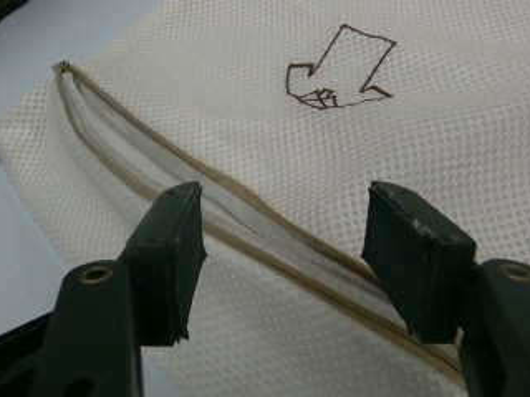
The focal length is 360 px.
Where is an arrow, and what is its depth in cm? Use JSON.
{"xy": [337, 71], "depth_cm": 20.0}
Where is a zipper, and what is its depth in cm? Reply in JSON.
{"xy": [130, 177], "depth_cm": 17.6}
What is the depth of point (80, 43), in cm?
25.6
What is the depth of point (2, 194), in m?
0.20
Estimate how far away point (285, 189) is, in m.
0.17
